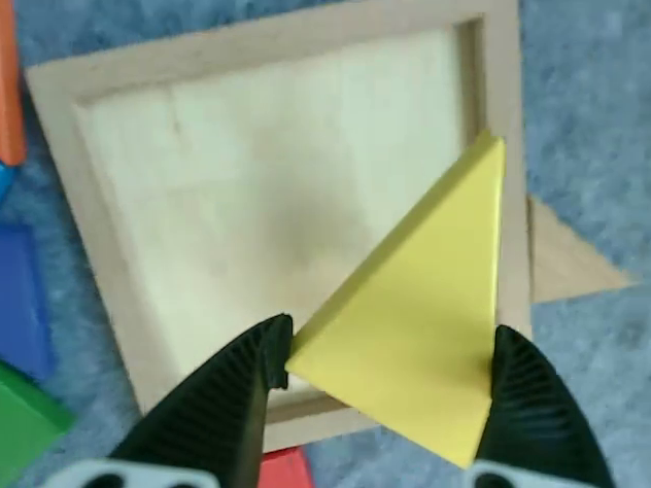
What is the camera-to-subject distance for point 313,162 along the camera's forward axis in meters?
0.130

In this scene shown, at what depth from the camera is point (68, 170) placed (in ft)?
0.395

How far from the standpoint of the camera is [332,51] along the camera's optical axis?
0.122 m

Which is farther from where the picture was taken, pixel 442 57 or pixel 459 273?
pixel 442 57

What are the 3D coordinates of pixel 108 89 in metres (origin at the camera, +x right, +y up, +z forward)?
(-0.053, 0.038, 0.116)

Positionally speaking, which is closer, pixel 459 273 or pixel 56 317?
pixel 459 273

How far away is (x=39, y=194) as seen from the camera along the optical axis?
0.130m

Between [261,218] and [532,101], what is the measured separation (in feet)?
0.276

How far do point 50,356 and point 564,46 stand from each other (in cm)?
17.1

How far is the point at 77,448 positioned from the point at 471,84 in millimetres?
164

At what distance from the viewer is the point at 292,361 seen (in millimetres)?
108

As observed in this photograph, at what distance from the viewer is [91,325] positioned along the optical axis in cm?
14.1

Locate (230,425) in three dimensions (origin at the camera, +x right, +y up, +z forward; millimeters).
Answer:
(-17, -33, 86)

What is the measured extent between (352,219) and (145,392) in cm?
8.0

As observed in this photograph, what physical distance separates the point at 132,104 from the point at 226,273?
0.052 meters

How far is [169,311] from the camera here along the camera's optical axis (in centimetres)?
13.7

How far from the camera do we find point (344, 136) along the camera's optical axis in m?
0.128

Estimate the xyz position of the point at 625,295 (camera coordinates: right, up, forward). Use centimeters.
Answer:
(10.0, -1.7, 15.2)

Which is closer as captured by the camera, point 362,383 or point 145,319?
point 362,383

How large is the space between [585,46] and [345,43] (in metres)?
0.067

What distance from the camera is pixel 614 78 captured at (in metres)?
0.130
